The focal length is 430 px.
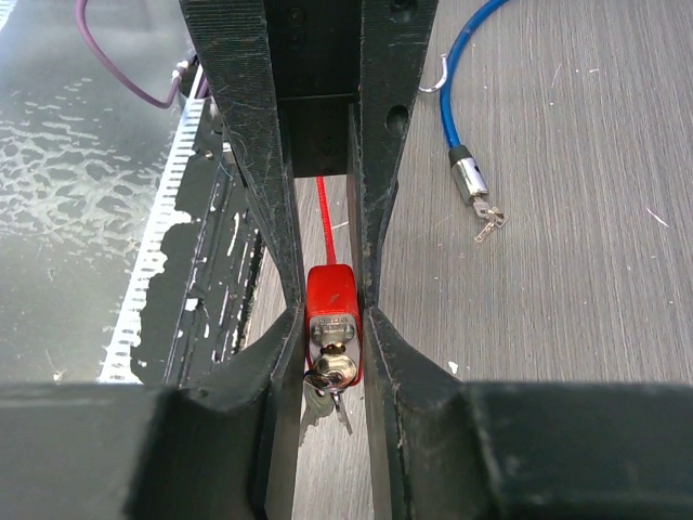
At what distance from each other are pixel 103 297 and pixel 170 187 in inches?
5.43

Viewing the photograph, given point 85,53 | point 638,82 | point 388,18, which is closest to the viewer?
point 388,18

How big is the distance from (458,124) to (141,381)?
41.8 cm

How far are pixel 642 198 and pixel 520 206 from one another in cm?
11.4

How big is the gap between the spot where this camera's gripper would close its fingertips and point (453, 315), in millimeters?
260

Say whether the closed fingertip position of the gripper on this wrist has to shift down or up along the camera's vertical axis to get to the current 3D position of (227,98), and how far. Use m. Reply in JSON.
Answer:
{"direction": "up", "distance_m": 0.069}

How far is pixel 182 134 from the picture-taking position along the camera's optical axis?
0.505 meters

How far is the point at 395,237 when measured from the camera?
16.64 inches

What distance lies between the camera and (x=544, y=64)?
1.578 ft

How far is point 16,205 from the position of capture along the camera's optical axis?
0.497 metres

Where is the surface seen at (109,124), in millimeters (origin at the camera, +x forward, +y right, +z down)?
(527, -289, -176)

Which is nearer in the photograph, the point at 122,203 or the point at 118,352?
the point at 118,352

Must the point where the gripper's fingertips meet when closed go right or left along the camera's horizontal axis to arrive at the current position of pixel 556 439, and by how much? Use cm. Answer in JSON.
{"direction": "right", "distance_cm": 1.8}

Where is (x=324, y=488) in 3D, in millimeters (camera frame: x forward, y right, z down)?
(346, -13, 183)

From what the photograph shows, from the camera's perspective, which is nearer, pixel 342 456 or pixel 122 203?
pixel 342 456

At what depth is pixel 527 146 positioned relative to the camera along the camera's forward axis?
0.443 metres

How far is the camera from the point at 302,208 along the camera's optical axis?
44.8cm

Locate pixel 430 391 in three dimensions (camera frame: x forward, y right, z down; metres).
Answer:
(0.076, 0.016, 0.023)

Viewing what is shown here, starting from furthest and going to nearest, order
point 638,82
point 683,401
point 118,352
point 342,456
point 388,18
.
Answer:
point 638,82
point 118,352
point 342,456
point 388,18
point 683,401

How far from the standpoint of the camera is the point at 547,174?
42.8cm

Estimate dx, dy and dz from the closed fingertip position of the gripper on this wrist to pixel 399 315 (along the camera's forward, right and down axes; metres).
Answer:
(0.243, 0.056, 0.029)

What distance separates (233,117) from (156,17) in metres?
0.599

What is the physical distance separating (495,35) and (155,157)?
16.97 inches

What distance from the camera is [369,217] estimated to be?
0.487 ft

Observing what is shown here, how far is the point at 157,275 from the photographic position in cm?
43.8

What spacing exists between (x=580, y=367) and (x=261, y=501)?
358mm

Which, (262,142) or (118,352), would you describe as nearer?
(262,142)
